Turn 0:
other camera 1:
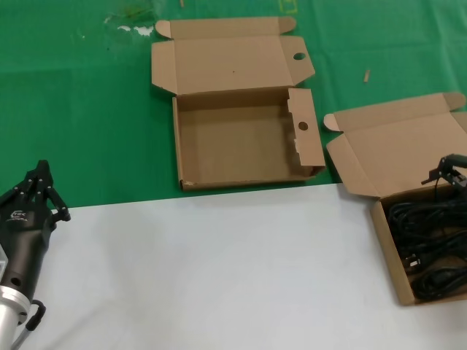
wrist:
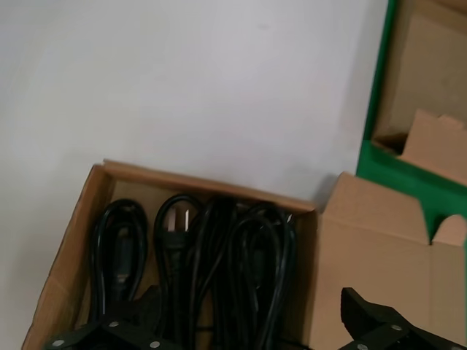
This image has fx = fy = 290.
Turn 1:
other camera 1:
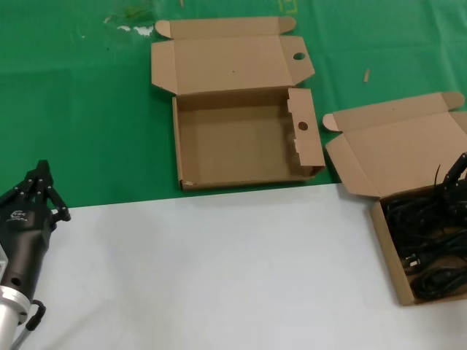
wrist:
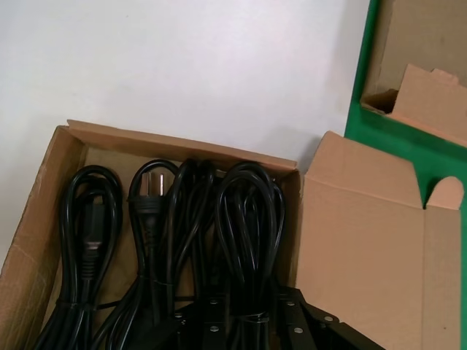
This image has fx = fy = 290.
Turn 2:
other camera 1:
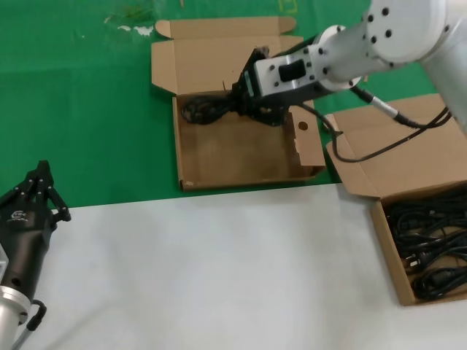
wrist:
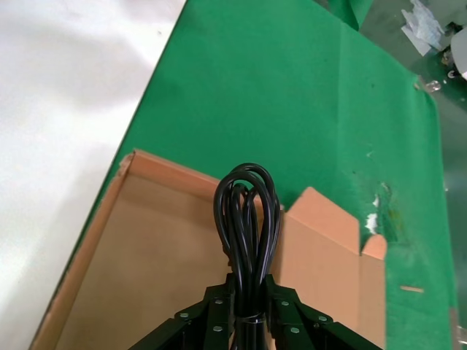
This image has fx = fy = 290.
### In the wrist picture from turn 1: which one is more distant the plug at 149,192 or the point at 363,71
The point at 363,71

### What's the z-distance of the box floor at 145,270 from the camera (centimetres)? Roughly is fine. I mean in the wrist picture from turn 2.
29 cm

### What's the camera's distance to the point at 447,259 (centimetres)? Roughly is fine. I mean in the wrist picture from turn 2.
50 cm

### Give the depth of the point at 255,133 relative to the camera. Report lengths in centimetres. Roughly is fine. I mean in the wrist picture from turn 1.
28 cm

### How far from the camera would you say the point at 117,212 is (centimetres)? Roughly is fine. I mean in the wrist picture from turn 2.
29 cm

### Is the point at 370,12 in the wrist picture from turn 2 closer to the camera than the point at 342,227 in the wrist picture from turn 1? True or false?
False

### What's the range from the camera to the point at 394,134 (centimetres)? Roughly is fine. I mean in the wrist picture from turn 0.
30 cm

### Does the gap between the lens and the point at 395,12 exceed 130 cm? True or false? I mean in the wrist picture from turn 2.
True

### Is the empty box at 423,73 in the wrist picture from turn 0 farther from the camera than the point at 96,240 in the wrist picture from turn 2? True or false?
True

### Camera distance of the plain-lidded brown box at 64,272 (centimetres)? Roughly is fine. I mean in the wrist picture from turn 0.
21 cm

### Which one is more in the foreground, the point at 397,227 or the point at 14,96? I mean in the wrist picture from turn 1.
The point at 14,96

